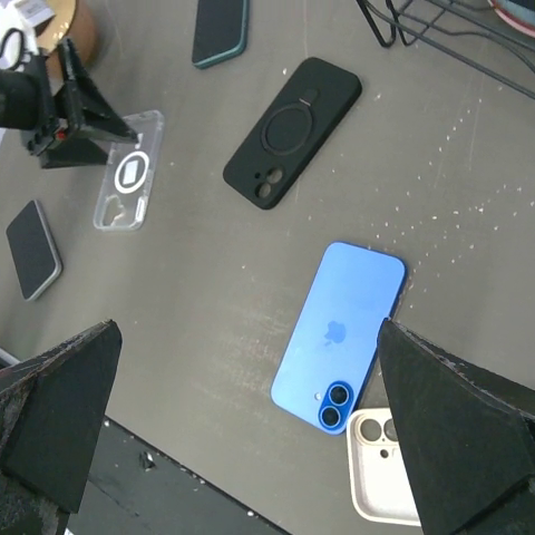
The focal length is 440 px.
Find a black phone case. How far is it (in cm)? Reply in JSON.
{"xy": [315, 99], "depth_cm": 41.2}
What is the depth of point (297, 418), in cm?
35.6
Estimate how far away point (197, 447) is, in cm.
39.6
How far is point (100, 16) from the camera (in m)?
0.661
